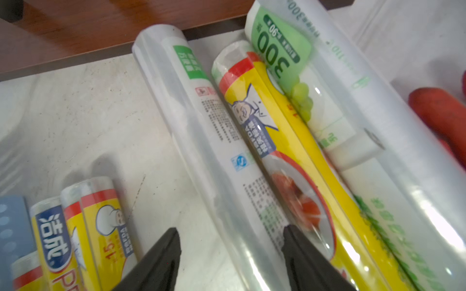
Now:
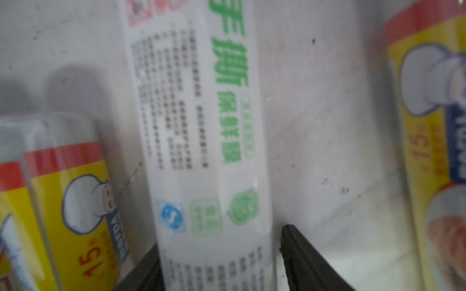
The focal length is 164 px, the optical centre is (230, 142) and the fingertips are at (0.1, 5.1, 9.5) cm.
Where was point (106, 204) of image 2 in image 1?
[117, 220]
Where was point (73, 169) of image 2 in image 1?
[100, 202]
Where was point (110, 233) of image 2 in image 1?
[120, 237]
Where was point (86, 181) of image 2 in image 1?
[106, 208]
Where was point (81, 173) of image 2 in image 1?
[104, 204]
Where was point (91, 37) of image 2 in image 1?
[110, 139]
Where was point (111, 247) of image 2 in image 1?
[120, 245]
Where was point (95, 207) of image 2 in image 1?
[111, 222]
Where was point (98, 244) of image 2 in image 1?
[113, 241]
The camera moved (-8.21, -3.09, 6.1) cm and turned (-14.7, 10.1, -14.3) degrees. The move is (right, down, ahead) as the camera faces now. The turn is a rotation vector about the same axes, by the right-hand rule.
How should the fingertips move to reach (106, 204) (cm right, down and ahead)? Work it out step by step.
In image 1: (117, 220)
Lens distortion: small, but non-square pixels can throw off triangulation
Depth ≈ 8.7 cm
Right of the camera ≈ -6.6 cm
Down from the camera ≈ 3.1 cm
Offset = (right, down, depth) - fingertips = (-6.6, 3.1, 8.7) - (0.1, 5.1, 9.5) = (-6.7, -2.0, -0.8) cm
Between the fingers? no
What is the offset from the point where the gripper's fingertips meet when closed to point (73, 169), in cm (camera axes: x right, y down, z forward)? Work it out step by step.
In image 1: (100, 202)
Lens distortion: small, but non-square pixels can throw off triangulation
Depth ≈ 7.6 cm
Right of the camera = (x - centre x) * depth / focal length = (73 - 230) * 7.6 / 164 = -7.3 cm
Down from the camera = (y - centre y) * depth / focal length = (169 - 142) * 7.6 / 164 = 1.3 cm
Offset = (right, down, depth) - fingertips = (-7.3, 1.3, 7.6) - (0.1, 5.1, 9.5) = (-7.4, -3.8, -1.9) cm
Between the fingers? no
